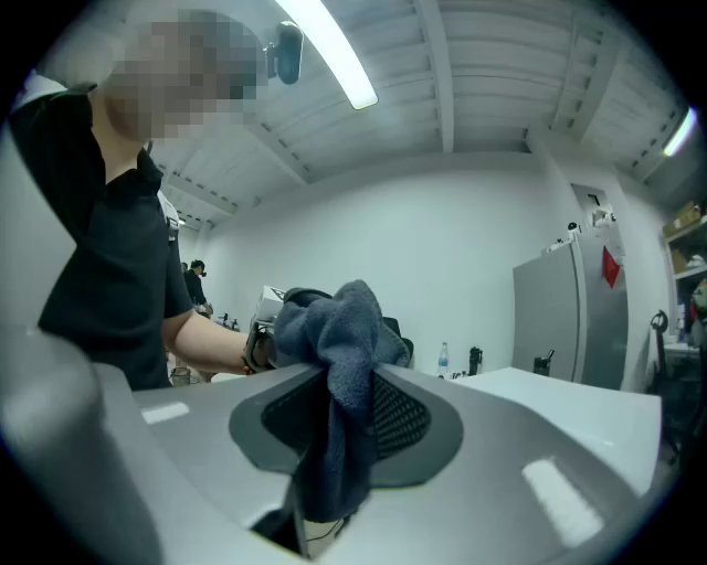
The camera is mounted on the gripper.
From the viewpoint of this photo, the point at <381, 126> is 1.285 m away.
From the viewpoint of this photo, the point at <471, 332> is 1.006 m away.
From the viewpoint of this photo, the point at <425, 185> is 1.332 m away.
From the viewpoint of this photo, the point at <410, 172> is 1.419 m away.
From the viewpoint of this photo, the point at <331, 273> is 1.568 m away.
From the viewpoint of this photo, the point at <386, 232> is 1.417 m away.
